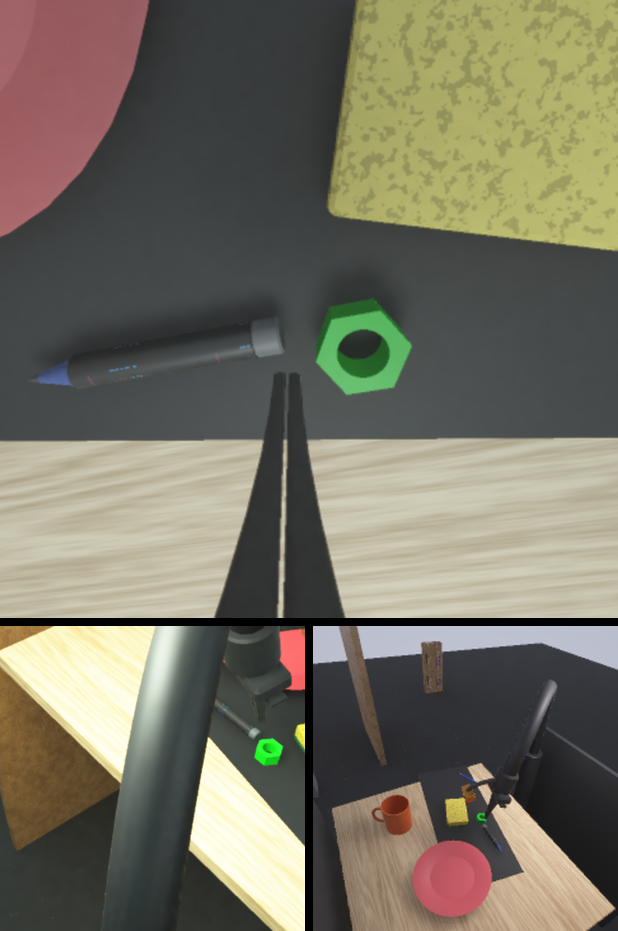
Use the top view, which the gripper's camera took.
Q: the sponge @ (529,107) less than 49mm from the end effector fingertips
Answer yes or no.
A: No.
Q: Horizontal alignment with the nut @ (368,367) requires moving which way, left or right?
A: Right.
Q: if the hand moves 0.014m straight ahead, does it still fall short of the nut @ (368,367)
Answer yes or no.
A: Yes.
